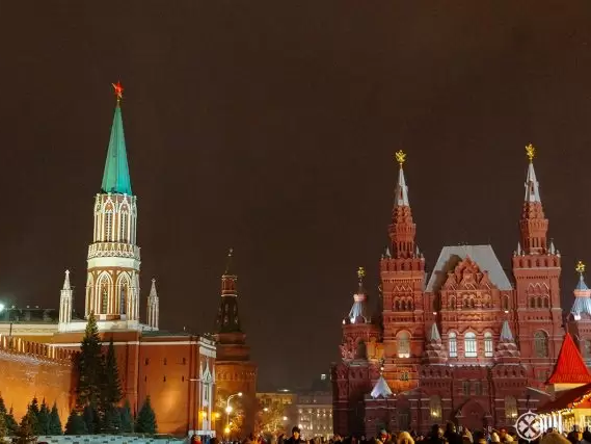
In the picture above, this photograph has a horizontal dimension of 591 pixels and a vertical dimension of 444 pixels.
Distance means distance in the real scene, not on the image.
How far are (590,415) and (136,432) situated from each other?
4149 cm

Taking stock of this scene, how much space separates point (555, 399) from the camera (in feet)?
148

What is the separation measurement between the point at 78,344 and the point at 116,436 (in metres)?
21.0

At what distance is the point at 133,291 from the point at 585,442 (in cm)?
6489

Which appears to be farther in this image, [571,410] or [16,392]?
[16,392]

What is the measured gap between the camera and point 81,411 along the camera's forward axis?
7008cm

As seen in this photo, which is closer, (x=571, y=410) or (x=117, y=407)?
(x=571, y=410)

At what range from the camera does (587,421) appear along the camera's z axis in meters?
34.2

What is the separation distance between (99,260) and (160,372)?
10.7 meters

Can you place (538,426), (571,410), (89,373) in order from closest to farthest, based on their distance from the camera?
(538,426) → (571,410) → (89,373)

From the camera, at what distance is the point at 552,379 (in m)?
48.6

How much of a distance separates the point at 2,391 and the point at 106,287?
20429mm

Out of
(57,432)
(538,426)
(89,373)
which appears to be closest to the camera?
(538,426)

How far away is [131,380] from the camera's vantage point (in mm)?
76546

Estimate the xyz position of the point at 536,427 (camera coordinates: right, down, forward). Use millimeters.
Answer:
(4858, 4147, 19195)

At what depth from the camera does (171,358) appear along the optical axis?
3052 inches

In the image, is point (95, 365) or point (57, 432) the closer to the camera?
point (57, 432)

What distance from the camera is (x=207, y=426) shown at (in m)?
79.5

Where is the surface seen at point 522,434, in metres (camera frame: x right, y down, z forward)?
(4.55, 4.24, 19.04)

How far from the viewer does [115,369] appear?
73.9 meters

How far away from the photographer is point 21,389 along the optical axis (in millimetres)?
62617

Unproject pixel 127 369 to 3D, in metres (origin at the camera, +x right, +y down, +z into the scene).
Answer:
(-13.66, 11.98, 76.92)

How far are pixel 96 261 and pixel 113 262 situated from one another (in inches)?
63.6
